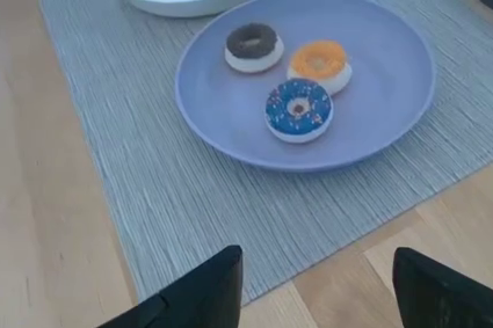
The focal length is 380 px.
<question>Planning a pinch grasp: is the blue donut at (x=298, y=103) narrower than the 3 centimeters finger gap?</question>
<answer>no</answer>
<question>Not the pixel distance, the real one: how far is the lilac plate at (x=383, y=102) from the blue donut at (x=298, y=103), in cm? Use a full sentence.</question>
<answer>The 3D distance between the lilac plate at (x=383, y=102) and the blue donut at (x=298, y=103) comes to 7.0 centimeters.</answer>
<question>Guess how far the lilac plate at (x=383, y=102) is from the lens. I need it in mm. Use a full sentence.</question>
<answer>The distance between the lens and the lilac plate at (x=383, y=102) is 293 millimeters.</answer>
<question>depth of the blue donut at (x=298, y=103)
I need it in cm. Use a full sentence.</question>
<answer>The blue donut at (x=298, y=103) sits 27.3 centimeters from the camera.</answer>
